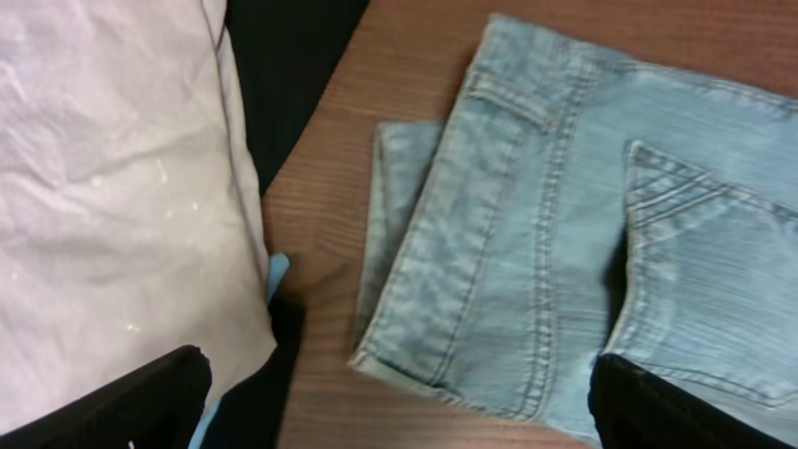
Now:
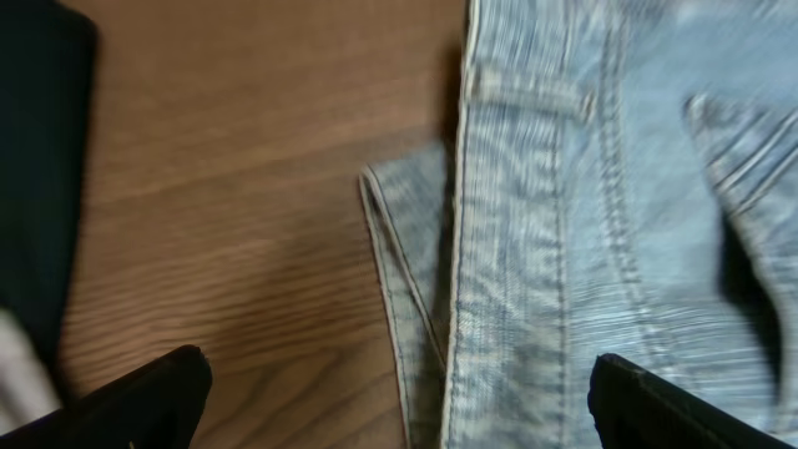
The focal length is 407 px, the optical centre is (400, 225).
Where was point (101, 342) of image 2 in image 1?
[292, 203]
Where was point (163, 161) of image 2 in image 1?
[384, 97]
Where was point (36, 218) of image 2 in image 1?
[289, 99]
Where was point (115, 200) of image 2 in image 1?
[340, 109]
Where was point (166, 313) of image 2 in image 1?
[344, 203]
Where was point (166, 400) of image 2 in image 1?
on the gripper
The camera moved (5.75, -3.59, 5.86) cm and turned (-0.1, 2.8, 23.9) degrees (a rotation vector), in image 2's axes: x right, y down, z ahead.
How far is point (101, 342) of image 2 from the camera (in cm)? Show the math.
In image 1: (292, 203)
Lens distortion: small
Without the rotation = (292, 203) rotated by (0.1, -2.8, -23.9) degrees = (271, 252)
Parallax in x = 271 - 101 = 170 px
Pixels from centre = 271 - 400 = -129 px
Depth = (focal length × move right - pixels from centre × move ahead) / parallax = (407 × 5.75 - (-129) × 5.86) / 170 = (2340.25 - (-755.94)) / 170 = 3096.19 / 170 = 18.2 cm
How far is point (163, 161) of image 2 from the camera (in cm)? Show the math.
In image 1: (384, 97)
Lens distortion: small
Without the rotation = (384, 97) rotated by (0.1, -2.8, -23.9) degrees = (314, 117)
Parallax in x = 314 - 163 = 151 px
Pixels from centre = 314 - 400 = -86 px
Depth = (focal length × move right - pixels from centre × move ahead) / parallax = (407 × 5.75 - (-86) × 5.86) / 151 = (2340.25 - (-503.96)) / 151 = 2844.21 / 151 = 18.8 cm
